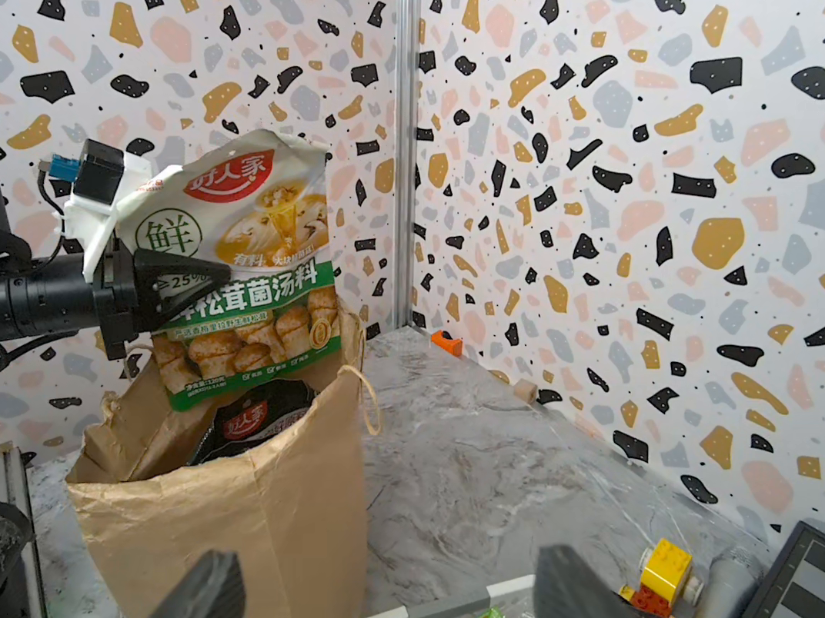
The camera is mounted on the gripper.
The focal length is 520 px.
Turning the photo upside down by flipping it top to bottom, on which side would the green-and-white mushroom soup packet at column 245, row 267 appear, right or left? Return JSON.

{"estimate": "left"}

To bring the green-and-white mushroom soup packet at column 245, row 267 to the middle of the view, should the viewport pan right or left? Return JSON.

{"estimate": "left"}

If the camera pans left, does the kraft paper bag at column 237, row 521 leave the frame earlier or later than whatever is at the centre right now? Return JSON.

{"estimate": "later"}

